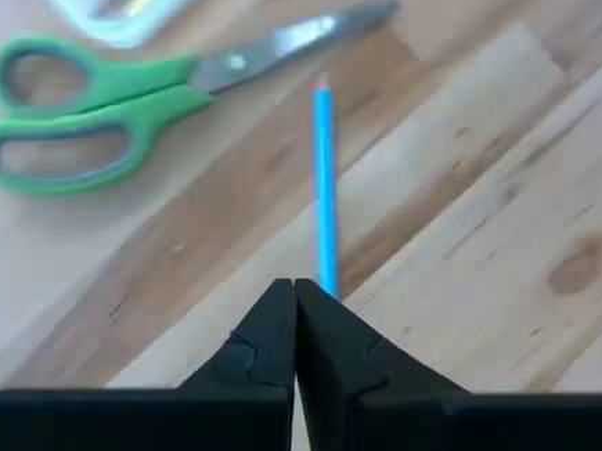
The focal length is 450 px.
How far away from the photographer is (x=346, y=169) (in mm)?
211

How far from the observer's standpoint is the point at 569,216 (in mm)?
226

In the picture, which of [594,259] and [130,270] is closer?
[130,270]

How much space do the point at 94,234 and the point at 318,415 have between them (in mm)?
154

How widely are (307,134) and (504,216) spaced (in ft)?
0.33

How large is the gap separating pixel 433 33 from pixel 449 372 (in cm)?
16.0

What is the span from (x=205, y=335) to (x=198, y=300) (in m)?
0.02

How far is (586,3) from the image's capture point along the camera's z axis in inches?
8.93

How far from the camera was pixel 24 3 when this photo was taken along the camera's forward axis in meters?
0.19

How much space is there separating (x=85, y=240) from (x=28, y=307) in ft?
0.13

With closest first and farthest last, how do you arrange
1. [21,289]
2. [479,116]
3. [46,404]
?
[46,404], [21,289], [479,116]

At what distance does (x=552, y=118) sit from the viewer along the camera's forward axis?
225 mm

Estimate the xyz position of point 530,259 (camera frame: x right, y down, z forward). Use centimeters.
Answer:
(10.8, 1.6, 22.3)

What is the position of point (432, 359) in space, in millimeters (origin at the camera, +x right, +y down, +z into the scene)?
(61, 63, 217)

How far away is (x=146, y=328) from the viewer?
198 millimetres

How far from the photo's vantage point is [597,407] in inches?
1.46

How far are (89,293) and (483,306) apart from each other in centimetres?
18.3

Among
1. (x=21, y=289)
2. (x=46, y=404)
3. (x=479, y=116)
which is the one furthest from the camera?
(x=479, y=116)

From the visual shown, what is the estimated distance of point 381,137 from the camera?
213 millimetres

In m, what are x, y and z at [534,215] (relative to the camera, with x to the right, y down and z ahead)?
(0.110, -0.005, 0.223)

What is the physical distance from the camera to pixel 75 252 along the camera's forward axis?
19.3 cm

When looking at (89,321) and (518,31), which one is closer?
(89,321)

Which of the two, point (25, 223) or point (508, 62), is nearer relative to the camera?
point (25, 223)
